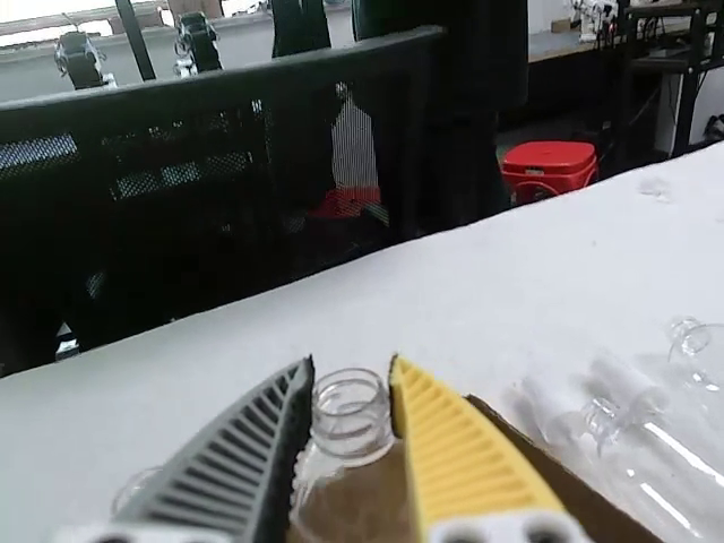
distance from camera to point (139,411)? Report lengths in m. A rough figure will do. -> 0.41
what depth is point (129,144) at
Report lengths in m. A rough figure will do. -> 0.50
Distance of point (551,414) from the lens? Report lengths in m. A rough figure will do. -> 0.29
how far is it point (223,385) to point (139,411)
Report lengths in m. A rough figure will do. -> 0.07
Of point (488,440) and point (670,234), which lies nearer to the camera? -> point (488,440)
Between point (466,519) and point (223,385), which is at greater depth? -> point (223,385)
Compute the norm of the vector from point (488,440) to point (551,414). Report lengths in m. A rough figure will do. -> 0.22
